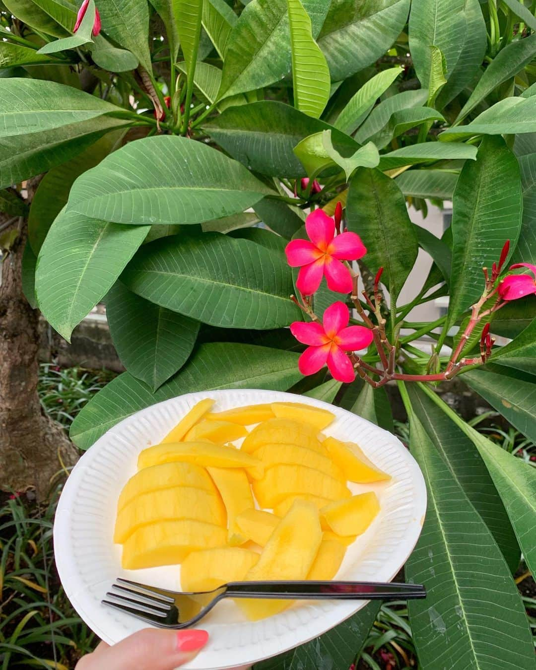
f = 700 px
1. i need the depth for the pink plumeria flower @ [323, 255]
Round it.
~50 centimeters.
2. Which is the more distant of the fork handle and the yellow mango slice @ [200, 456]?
The yellow mango slice.
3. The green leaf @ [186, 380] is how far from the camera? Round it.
~59 centimeters.
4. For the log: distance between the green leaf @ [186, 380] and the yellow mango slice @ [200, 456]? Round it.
~13 centimeters.
